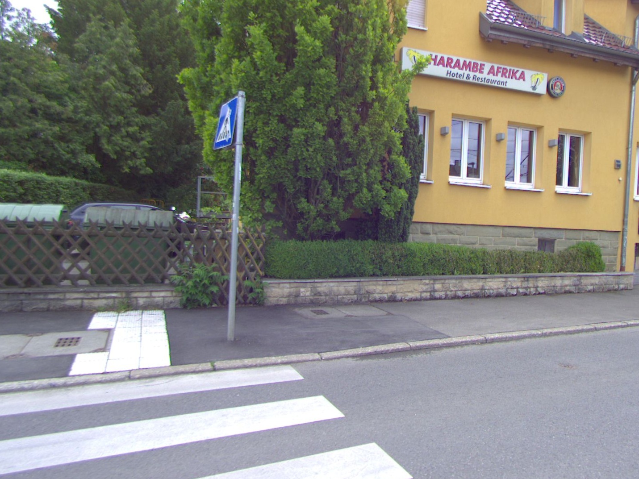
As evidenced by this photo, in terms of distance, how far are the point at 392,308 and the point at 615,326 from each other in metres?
3.78

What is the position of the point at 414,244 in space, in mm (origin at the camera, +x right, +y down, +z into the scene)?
(1972, 103, 8937)

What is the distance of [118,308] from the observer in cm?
657

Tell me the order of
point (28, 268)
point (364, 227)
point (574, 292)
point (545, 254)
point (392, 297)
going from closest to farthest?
point (28, 268) < point (392, 297) < point (364, 227) < point (574, 292) < point (545, 254)

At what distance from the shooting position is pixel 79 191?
699 inches

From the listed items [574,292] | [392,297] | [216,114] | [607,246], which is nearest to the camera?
[216,114]

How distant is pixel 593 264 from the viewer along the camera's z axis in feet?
36.3

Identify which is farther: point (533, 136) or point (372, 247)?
point (533, 136)

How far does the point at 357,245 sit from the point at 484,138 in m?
4.82

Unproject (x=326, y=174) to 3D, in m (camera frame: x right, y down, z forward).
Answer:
(0.14, -1.19, 8.32)

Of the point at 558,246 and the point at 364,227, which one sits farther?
the point at 558,246

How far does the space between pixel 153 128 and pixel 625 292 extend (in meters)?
18.3

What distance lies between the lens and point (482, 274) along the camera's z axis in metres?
9.34

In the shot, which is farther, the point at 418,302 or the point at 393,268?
the point at 393,268

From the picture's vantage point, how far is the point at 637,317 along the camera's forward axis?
25.0 ft

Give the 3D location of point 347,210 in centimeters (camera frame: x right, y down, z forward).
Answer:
(53, -51, 800)

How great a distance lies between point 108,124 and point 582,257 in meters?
18.8

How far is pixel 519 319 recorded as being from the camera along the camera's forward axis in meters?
7.02

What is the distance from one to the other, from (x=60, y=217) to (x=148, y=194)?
1629 centimetres

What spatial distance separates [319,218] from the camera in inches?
309

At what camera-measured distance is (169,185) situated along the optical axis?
25.2 meters

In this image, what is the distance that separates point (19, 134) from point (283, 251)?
14395 millimetres

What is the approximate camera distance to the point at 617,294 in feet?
32.4
